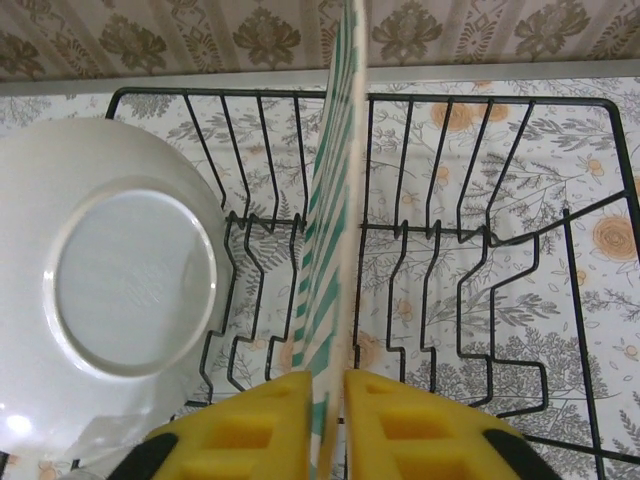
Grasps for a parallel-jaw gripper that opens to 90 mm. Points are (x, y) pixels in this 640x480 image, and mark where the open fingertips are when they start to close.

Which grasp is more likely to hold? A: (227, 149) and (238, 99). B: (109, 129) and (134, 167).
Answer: A

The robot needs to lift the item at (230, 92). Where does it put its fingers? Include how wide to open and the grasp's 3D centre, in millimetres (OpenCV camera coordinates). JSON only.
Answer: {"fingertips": [[224, 143], [231, 104]], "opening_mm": 35, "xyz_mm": [-70, -86, 288]}

